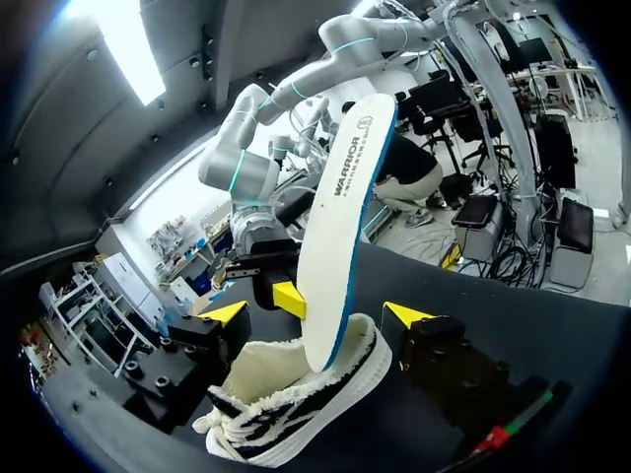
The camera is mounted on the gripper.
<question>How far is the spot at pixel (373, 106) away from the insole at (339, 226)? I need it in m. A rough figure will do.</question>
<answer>0.1</answer>
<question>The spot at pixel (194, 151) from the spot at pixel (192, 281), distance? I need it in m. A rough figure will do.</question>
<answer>3.0</answer>
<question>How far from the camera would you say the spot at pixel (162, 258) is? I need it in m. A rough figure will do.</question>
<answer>3.8</answer>
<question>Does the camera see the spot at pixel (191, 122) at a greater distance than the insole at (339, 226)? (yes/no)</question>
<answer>Yes.</answer>
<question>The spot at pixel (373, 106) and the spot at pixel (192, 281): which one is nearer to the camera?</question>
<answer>spot at pixel (373, 106)</answer>
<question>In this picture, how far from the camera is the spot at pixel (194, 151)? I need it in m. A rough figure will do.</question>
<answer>4.0</answer>
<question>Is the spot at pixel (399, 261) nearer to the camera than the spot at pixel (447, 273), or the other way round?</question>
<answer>spot at pixel (447, 273)</answer>
